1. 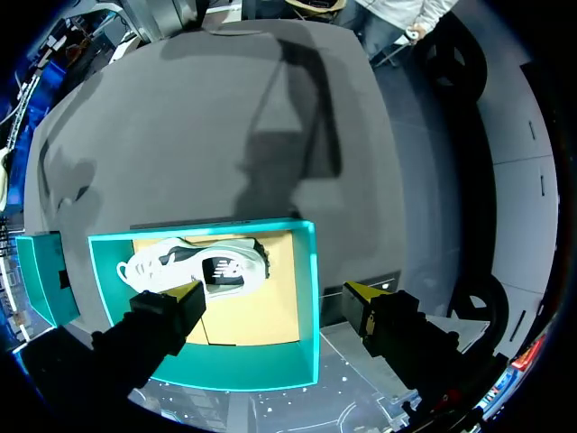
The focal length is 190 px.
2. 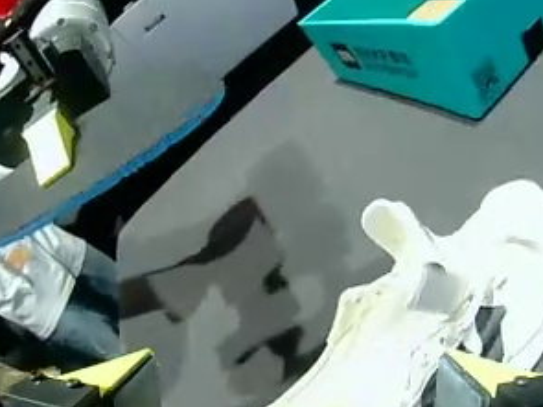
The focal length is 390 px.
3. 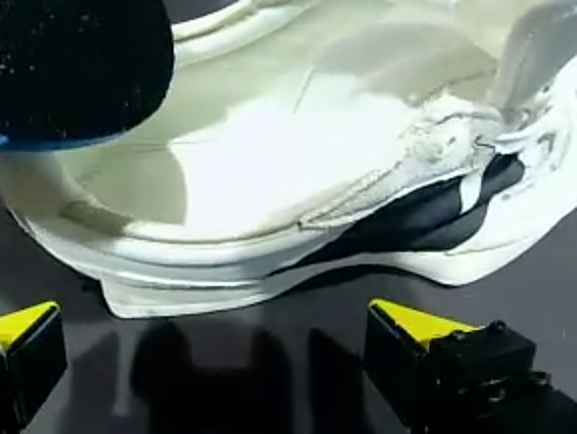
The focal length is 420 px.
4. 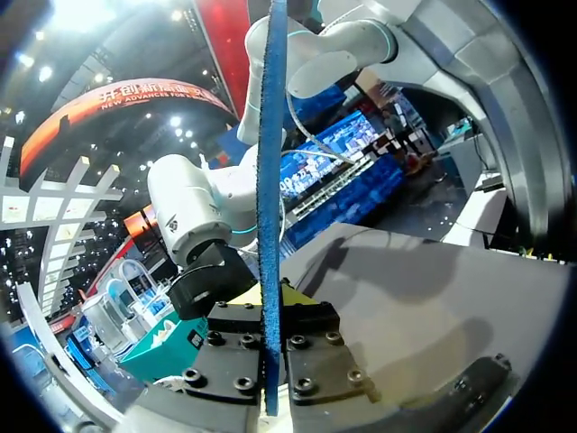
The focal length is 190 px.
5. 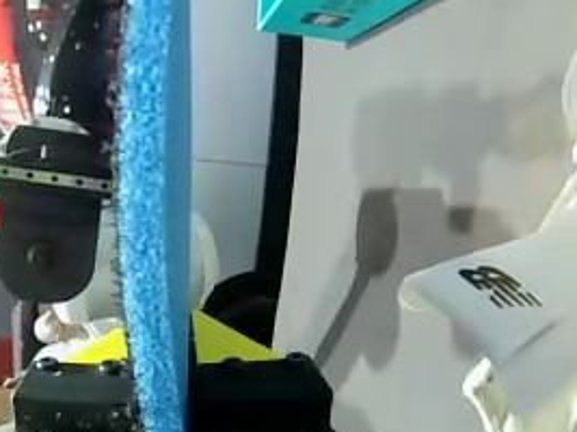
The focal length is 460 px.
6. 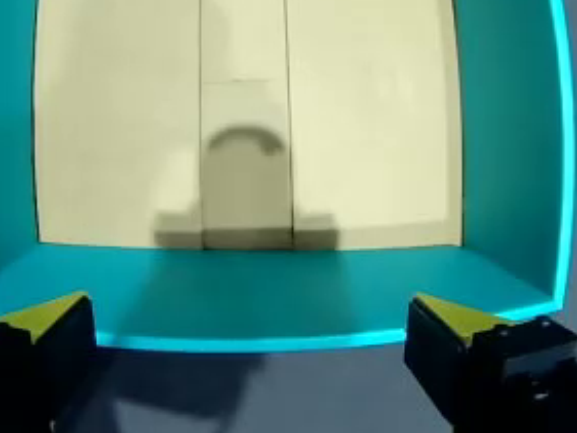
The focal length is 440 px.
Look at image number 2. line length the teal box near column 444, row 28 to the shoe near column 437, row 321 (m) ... 0.303
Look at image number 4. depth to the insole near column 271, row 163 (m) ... 0.059
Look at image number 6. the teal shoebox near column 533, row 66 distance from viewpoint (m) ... 0.227
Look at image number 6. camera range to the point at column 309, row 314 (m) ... 0.235
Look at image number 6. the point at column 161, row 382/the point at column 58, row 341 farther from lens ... point at column 161, row 382
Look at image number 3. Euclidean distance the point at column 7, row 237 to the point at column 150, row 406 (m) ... 0.114
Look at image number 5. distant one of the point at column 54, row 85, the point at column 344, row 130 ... point at column 54, row 85
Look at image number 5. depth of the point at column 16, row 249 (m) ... 0.238
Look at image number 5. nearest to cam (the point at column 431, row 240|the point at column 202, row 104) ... point at column 431, row 240
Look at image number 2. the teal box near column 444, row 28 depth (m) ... 0.349
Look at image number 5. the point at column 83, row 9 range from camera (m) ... 2.177
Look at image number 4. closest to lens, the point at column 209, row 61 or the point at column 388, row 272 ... point at column 388, row 272
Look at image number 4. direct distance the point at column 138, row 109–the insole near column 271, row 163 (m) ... 5.108
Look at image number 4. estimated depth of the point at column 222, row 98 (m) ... 4.585
